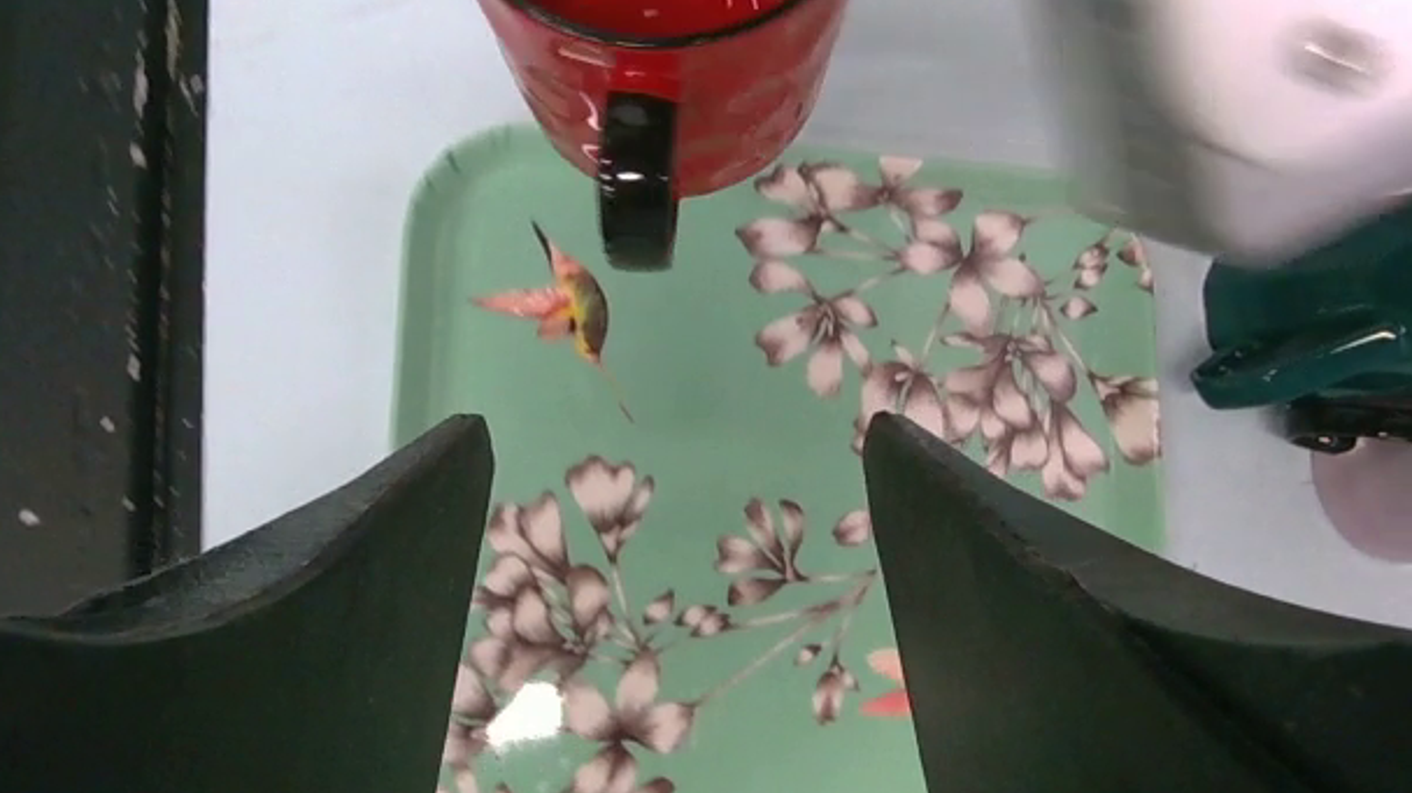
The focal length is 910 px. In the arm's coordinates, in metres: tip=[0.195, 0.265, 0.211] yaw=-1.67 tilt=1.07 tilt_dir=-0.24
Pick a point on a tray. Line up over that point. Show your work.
Tray: pixel (680, 696)
Where the gripper would land: (554, 461)
Error right in the image ≈ 0.047 m
Error up in the image ≈ -0.086 m
Image right, in the arm's axes = (cos(yaw), sin(yaw)) = (cos(-1.67), sin(-1.67)) = (-0.099, -0.995)
Image up, in the arm's axes = (-sin(yaw), cos(yaw)) = (0.995, -0.099)
Move = error right × image right + error up × image up = 0.047 × (-0.099, -0.995) + (-0.086) × (0.995, -0.099) = (-0.090, -0.038) m
Target = tip + move = (0.195, 0.265) + (-0.090, -0.038) = (0.105, 0.227) m
Distance to move = √((-0.090)² + (-0.038)²) = 0.098 m
Lined up before moving (within 0.02 m)? 0.098 ≥ 0.02, so no
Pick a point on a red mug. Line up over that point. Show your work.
Red mug: pixel (612, 56)
Where the gripper would land: (554, 461)
Error right in the image ≈ -0.009 m (measured parallel to the ground, though from here the point appears right of the landing spot)
Error up in the image ≈ 0.071 m
Image right, in the arm's axes = (cos(yaw), sin(yaw)) = (cos(-1.67), sin(-1.67)) = (-0.099, -0.995)
Image up, in the arm's axes = (-sin(yaw), cos(yaw)) = (0.995, -0.099)
Move = error right × image right + error up × image up = -0.009 × (-0.099, -0.995) + 0.071 × (0.995, -0.099) = (0.072, 0.002) m
Target = tip + move = (0.195, 0.265) + (0.072, 0.002) = (0.267, 0.267) m
Distance to move = √(0.072² + 0.002²) = 0.072 m
Lined up before moving (within 0.02 m)? 0.072 ≥ 0.02, so no
